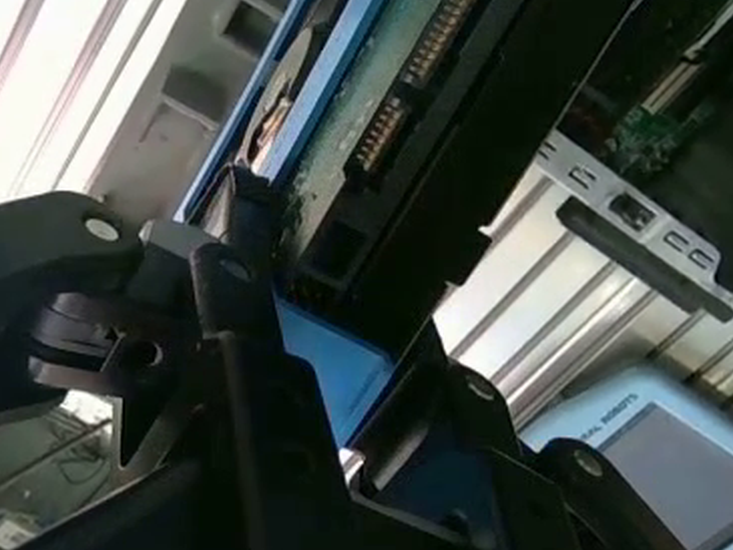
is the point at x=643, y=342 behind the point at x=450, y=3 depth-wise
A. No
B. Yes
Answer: B
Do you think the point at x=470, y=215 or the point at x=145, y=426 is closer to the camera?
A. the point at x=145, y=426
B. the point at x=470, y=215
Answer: A
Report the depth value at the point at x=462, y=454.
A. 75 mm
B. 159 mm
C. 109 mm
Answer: C
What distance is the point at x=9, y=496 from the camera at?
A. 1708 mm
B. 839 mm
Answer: A
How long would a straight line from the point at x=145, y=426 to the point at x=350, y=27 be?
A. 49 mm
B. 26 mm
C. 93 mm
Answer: C
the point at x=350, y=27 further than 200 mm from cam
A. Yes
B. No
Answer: B
